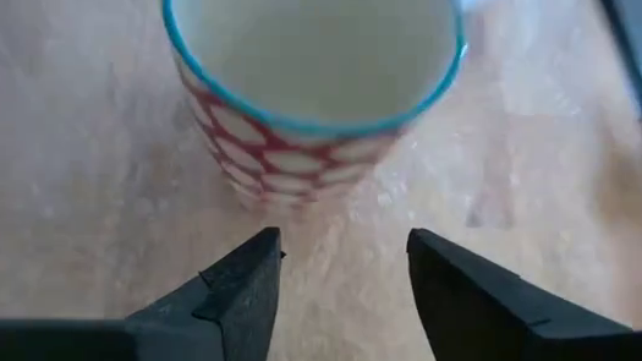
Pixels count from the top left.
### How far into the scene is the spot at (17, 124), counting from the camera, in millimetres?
183 mm

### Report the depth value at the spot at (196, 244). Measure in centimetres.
18.0 cm

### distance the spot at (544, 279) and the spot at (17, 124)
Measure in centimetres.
27.7 cm

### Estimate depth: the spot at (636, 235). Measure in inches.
9.2 in

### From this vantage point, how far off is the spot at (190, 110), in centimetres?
20.6 cm

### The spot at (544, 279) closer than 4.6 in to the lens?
no

